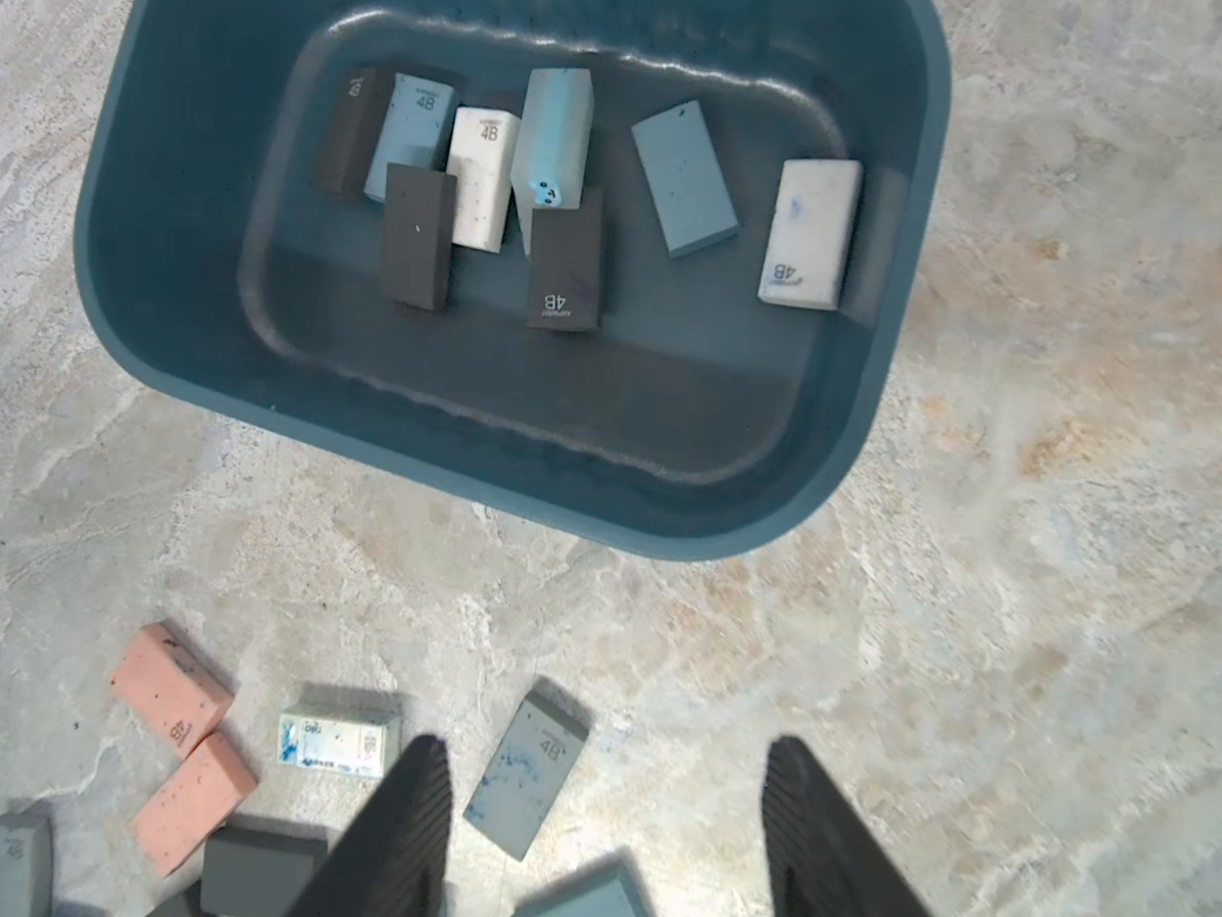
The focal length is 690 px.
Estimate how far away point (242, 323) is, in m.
0.26
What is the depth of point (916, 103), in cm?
17.7
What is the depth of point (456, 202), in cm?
24.5
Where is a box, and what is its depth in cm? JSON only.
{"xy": [493, 405], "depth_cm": 25.1}
